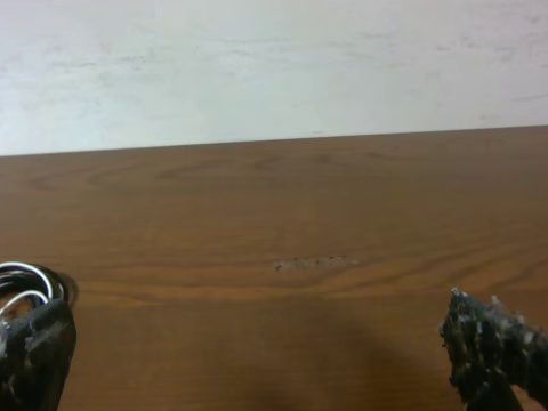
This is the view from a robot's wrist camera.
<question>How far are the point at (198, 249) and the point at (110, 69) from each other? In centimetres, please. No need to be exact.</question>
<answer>Somewhere around 33cm.</answer>
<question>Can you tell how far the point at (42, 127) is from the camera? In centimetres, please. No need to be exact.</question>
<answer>Around 57cm.</answer>
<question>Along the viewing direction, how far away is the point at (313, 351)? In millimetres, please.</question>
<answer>I'd estimate 277mm.</answer>
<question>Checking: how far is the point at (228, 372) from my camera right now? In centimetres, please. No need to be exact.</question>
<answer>26cm from the camera.</answer>
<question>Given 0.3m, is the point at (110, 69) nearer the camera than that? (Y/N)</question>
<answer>N</answer>
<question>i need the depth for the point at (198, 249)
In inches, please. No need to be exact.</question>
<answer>I'd say 15in.</answer>
